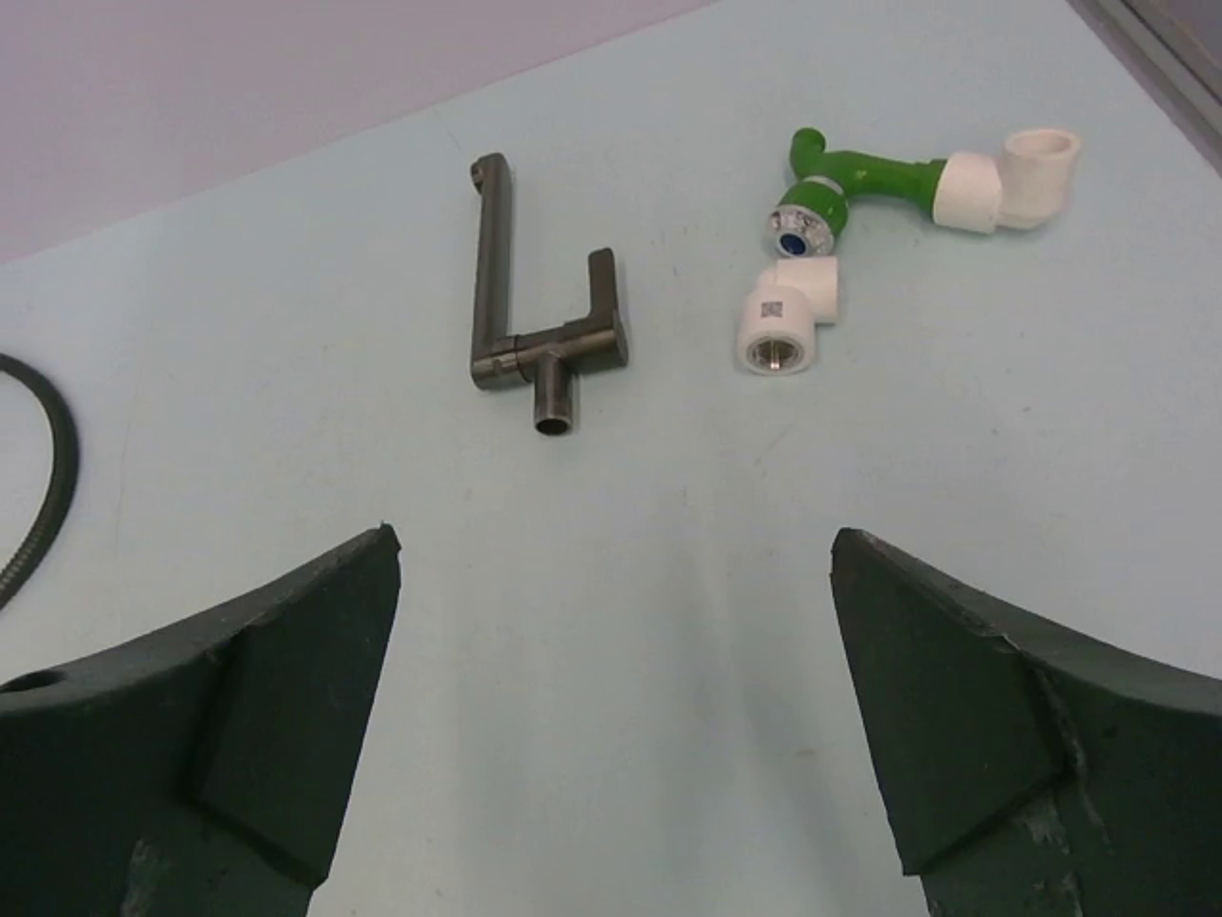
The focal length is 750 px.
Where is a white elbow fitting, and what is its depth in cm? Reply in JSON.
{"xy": [795, 297], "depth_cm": 36.2}
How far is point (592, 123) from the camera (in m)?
0.527
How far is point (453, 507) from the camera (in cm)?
39.9
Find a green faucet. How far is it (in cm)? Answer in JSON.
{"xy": [808, 220], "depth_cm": 38.9}
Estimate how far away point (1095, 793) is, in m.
0.068
